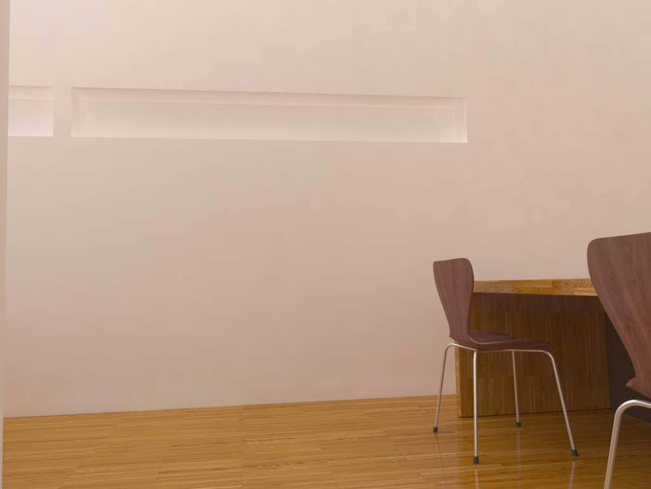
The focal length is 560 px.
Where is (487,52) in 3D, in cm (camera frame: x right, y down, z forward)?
(93, -110, 322)

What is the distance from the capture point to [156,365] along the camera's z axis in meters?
2.84

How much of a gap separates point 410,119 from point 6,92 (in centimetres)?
246

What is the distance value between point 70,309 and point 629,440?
2.54 m

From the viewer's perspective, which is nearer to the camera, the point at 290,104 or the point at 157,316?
the point at 157,316

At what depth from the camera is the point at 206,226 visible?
2928 mm

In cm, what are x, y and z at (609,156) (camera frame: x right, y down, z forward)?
(166, -51, 328)

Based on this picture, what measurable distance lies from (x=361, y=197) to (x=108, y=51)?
4.99 feet

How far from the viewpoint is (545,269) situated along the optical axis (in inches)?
125

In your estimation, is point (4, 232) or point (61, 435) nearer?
point (4, 232)

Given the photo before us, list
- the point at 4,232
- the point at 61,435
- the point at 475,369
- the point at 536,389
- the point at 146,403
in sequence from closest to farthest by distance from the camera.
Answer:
the point at 4,232, the point at 475,369, the point at 61,435, the point at 536,389, the point at 146,403

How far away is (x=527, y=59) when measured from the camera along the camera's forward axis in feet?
10.7

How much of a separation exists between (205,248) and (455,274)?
55.1 inches

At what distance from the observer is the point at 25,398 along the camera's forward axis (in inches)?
108

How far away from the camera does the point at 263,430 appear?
2.38 metres

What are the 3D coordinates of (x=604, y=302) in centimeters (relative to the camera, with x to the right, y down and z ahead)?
(58, 12, 117)

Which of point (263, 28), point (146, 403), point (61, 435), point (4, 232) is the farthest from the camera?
point (263, 28)

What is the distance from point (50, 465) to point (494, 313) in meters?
1.89

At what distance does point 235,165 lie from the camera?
2973 mm

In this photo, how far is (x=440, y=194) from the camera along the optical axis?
3.12 meters

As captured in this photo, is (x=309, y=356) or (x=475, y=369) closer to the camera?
(x=475, y=369)

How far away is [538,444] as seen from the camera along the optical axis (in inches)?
82.4

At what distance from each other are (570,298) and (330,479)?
4.92 feet
